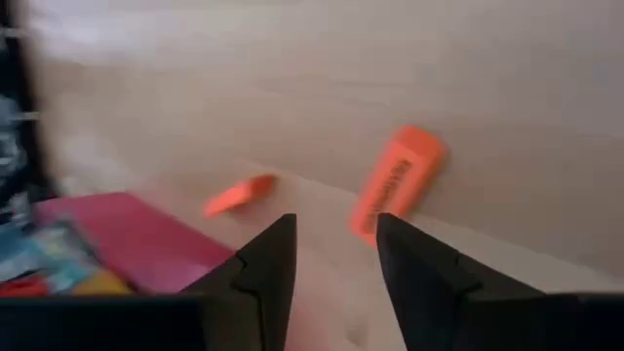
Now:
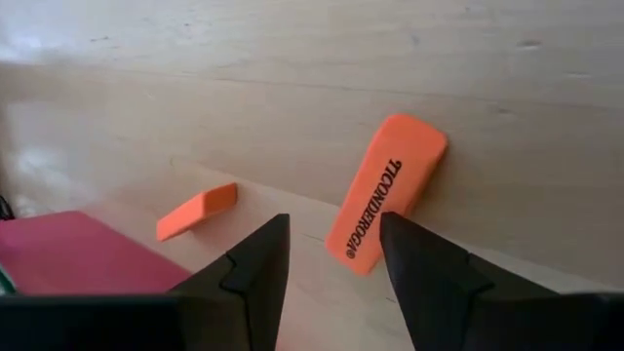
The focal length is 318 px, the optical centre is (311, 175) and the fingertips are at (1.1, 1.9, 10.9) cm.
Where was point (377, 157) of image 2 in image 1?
[392, 158]
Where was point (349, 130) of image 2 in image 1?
[370, 137]
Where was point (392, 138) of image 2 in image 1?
[404, 145]
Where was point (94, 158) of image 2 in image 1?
[144, 148]
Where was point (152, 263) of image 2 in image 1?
[195, 238]
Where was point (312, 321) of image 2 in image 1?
[330, 284]
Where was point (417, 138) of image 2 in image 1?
[422, 145]
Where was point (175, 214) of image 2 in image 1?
[218, 199]
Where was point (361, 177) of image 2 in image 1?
[378, 173]
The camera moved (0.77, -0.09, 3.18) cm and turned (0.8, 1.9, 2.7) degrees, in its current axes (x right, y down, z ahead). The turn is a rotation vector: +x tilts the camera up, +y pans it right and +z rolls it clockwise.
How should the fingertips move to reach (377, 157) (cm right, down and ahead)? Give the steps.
Same point in image 1: (392, 158)
Lens distortion: small
Without the rotation = (392, 158) rotated by (-0.8, -1.9, -2.7) degrees = (380, 159)
Disparity in x = 380 − 377 = 3 px, too small to triangulate
Depth ≈ 10.2 cm
Right of the camera = (x − centre x) × depth ÷ focal length = (377 − 311) × 10.2 ÷ 318 = 2.1 cm
Down from the camera = (y − centre y) × depth ÷ focal length = (157 − 175) × 10.2 ÷ 318 = -0.6 cm
Offset = (right, down, depth) − fingertips = (2.1, -0.6, 10.2) − (1.1, 1.9, 10.9) = (1.0, -2.5, -0.7) cm
Between the fingers? no
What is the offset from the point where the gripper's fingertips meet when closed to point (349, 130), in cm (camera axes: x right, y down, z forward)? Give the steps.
Same point in image 1: (370, 137)
Lens distortion: small
Without the rotation = (370, 137) rotated by (-0.8, -1.9, -2.7) degrees = (357, 139)
Disparity in y = 139 − 130 = 9 px, too small to triangulate
Depth ≈ 11.3 cm
Right of the camera = (x − centre x) × depth ÷ focal length = (349 − 311) × 11.3 ÷ 318 = 1.4 cm
Down from the camera = (y − centre y) × depth ÷ focal length = (130 − 175) × 11.3 ÷ 318 = -1.6 cm
Offset = (right, down, depth) − fingertips = (1.4, -1.6, 11.3) − (1.1, 1.9, 10.9) = (0.3, -3.5, 0.4) cm
Between the fingers? no
